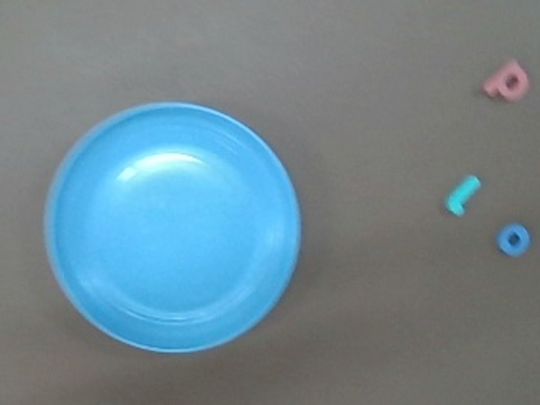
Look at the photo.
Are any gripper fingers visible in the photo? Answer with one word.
No
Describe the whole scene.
An empty round blue plate sits on the left of a plain grey-brown surface. On the right are three small pieces: a pinkish-red one shaped like a letter P, a teal one shaped like a short bar with a hook, and a blue ring shaped like a letter O.
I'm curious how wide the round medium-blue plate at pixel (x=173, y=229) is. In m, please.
0.199
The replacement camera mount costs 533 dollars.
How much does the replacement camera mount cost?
533 dollars
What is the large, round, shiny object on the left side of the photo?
A blue plate
